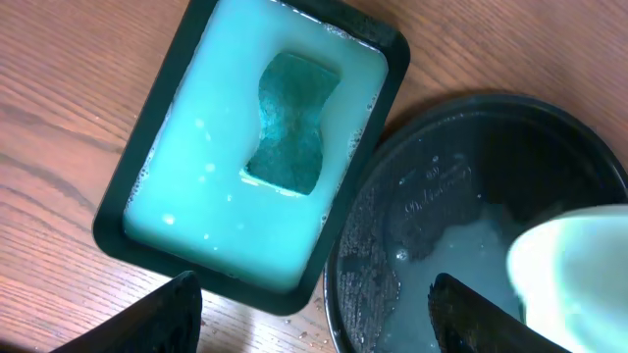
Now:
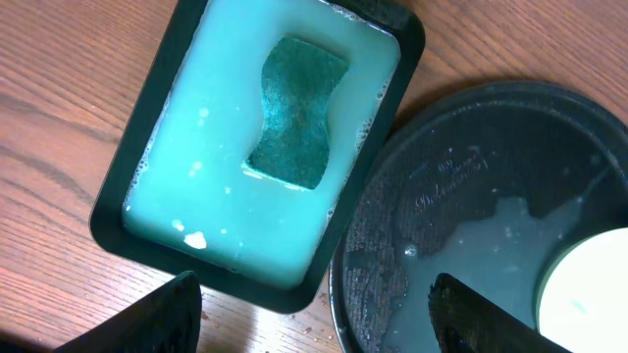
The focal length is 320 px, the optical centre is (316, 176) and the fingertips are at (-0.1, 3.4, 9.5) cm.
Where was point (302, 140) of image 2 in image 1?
[297, 148]
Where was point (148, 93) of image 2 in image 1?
[151, 105]
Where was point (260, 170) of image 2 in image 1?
[257, 177]
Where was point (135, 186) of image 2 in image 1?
[136, 194]
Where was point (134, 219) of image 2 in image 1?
[135, 225]
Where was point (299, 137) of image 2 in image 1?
[294, 146]
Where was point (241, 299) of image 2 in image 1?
[239, 303]
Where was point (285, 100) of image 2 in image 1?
[281, 111]
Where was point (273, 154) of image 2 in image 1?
[269, 162]
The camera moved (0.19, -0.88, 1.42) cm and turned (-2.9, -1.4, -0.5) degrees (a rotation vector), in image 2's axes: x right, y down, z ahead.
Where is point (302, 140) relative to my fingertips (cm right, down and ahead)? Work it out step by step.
In image 1: (297, 148)
Lens distortion: small
With the camera's turn undone = (297, 148) rotated by (2.9, 1.4, 0.5) degrees = (305, 132)
Shift in y = 132 - 140 = -8 px, too small to triangulate
Estimated depth ≈ 26.6 cm
Right of the camera = (x - centre x) * depth / focal length = (302 - 316) * 26.6 / 320 = -1.2 cm
Down from the camera = (y - centre y) * depth / focal length = (140 - 176) * 26.6 / 320 = -3.0 cm
From the fingertips = (right, down, depth) - fingertips = (-1.2, -3.0, 26.6) - (-0.1, 3.4, 9.5) = (-1.1, -6.4, 17.1) cm
Would closing now pinch that exact spot? no
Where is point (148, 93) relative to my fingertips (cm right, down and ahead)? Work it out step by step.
In image 1: (151, 105)
Lens distortion: small
With the camera's turn undone = (151, 105) rotated by (2.9, 1.4, 0.5) degrees = (159, 87)
Shift in x = 159 - 148 = 11 px
Pixels from centre = 159 - 316 = -157 px
Depth = (focal length * move right - pixels from centre * move ahead) / shift = (320 * 0.19 - (-157) * 1.42) / 11 = (60.8 - (-222.94)) / 11 = 283.74 / 11 = 25.8 cm
Right of the camera = (x - centre x) * depth / focal length = (148 - 316) * 25.8 / 320 = -13.5 cm
Down from the camera = (y - centre y) * depth / focal length = (93 - 176) * 25.8 / 320 = -6.7 cm
From the fingertips = (right, down, depth) - fingertips = (-13.5, -6.7, 25.8) - (-0.1, 3.4, 9.5) = (-13.4, -10.1, 16.3) cm
Would closing now pinch that exact spot? no
